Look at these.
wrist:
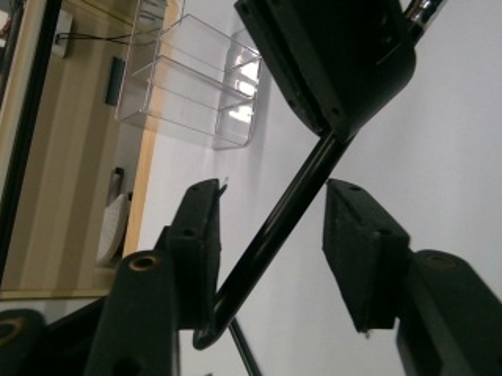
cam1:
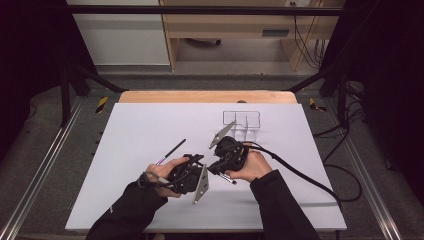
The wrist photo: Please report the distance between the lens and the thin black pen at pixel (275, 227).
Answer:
3.6 inches
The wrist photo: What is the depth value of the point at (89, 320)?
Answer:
2.6 inches
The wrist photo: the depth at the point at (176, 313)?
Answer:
2.6 inches
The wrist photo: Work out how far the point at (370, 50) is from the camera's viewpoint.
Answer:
3.0 inches
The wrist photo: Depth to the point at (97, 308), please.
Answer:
2.6 inches
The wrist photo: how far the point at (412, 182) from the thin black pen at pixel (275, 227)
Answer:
5.1 inches
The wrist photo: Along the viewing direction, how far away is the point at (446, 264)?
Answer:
2.7 inches
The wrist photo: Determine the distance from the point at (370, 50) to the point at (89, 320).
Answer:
3.2 inches
